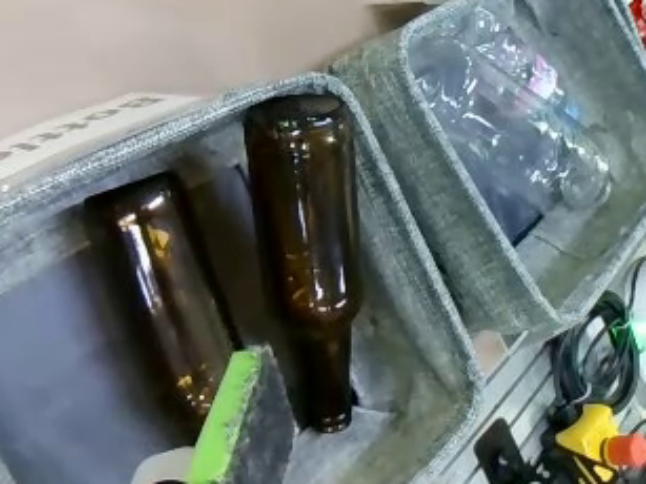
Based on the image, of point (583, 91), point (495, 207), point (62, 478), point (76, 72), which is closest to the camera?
point (62, 478)

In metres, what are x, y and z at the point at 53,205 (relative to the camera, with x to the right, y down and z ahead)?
(-0.123, -0.014, 0.335)

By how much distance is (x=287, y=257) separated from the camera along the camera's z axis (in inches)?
15.20

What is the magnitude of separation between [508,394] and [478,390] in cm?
37.8

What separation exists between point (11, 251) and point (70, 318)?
4.4cm

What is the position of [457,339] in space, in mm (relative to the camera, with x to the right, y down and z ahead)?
(77, 58, 440)

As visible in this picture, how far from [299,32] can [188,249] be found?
204 millimetres

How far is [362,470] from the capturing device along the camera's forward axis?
0.448 m

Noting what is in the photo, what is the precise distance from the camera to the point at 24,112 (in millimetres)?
373

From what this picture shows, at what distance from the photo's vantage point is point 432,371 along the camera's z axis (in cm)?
46.0

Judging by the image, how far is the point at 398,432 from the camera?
0.466 metres

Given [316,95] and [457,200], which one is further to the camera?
[457,200]

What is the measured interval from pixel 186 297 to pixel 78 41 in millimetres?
154

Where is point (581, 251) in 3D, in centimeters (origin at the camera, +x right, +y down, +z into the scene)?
(20.2, 1.0, 57.7)

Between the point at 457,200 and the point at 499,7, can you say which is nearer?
the point at 457,200

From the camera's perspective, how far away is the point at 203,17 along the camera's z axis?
45.3cm

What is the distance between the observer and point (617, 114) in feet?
2.170

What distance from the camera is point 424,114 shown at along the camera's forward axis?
1.442ft

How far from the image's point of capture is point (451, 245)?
0.474m

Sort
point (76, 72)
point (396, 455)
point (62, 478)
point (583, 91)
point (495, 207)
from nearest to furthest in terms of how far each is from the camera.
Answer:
point (62, 478) < point (76, 72) < point (396, 455) < point (495, 207) < point (583, 91)

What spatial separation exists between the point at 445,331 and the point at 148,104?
0.690 ft

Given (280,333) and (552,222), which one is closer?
(280,333)

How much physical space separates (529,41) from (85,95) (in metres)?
0.426
